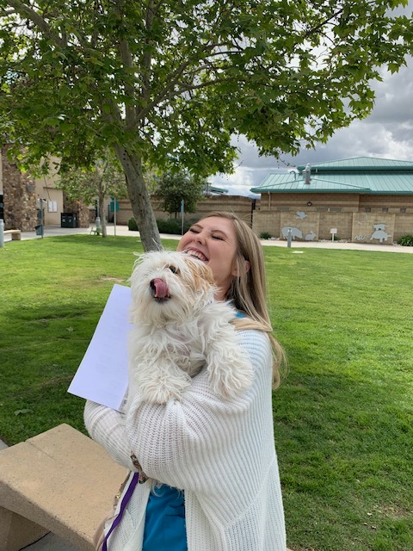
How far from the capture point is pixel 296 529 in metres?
3.09

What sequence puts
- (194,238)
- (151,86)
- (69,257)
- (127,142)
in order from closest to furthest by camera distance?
(194,238) → (127,142) → (151,86) → (69,257)

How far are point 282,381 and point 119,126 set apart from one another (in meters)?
3.60

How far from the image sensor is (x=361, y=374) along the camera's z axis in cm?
604

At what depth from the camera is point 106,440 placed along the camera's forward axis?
1.41 meters

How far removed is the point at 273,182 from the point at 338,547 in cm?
3881

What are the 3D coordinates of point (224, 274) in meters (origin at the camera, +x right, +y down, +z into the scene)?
(0.07, 0.00, 1.64)

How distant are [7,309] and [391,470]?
7.66 m

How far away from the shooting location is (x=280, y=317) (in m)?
9.14

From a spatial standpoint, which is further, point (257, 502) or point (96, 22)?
point (96, 22)

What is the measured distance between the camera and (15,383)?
539cm

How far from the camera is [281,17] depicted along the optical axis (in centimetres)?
490

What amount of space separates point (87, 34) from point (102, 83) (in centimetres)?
143

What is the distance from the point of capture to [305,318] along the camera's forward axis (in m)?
9.04

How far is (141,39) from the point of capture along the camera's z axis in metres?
5.09

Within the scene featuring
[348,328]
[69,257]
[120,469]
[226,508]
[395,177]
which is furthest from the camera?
[395,177]

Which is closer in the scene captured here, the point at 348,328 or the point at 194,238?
the point at 194,238

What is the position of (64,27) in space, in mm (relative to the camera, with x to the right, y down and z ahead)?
(-1416, -2468, 4422)

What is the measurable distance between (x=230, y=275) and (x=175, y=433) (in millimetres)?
666

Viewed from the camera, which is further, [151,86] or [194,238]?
[151,86]

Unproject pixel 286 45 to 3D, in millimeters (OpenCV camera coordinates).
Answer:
(818, -2365, 4570)

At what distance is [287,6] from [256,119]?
1.25m

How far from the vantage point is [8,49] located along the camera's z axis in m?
5.78
